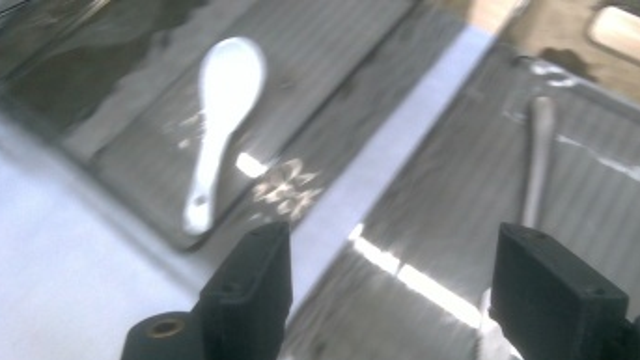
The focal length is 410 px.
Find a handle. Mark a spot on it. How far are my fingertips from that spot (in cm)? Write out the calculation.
Where the fingertips would meet: pixel (388, 247), depth ≈ 11.2 cm
Handle: pixel (200, 200), depth ≈ 25.3 cm
Ahead = object depth - fingertip depth = 25.3 - 11.2 = 14.1 cm
Right of the fingertips ≈ -10.6 cm
Down from the fingertips ≈ -2.1 cm
Total distance = √(ahead² + right² + down²) = √(14.1² + (-10.6)² + (-2.1)²) = 17.8 cm
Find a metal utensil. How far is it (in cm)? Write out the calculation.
Location: (234, 62)
Edge pixels: (210, 227), (238, 37)
Span in pixels = √((238 - 210)² + (227 - 37)²) = 192 px
Actual span ≈ 13.0 cm
Distance = focal length · actual span / span in pixels = 410 · 13.0 / 192 = 27.8 cm
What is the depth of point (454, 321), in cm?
23.0
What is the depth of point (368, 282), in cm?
24.0
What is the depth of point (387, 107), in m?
0.279
